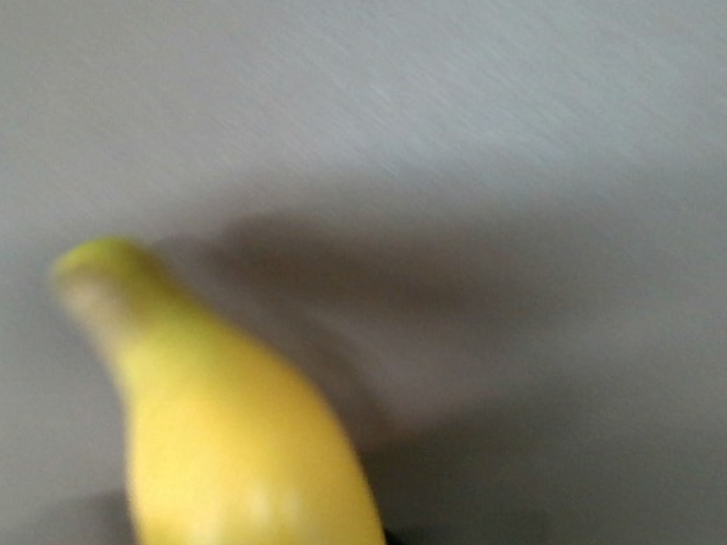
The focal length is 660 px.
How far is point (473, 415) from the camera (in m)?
0.140
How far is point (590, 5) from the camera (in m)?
0.125
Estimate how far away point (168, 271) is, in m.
0.129
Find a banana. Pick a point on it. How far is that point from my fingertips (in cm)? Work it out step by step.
Where the fingertips would meet: at (304, 522), depth ≈ 16.4 cm
Banana: at (251, 503), depth ≈ 9.6 cm
Ahead = object depth - fingertip depth = 9.6 - 16.4 = -6.8 cm
Right of the fingertips ≈ -0.3 cm
Down from the fingertips ≈ -2.9 cm
Total distance = √(ahead² + right² + down²) = √((-6.8)² + (-0.3)² + (-2.9)²) = 7.4 cm
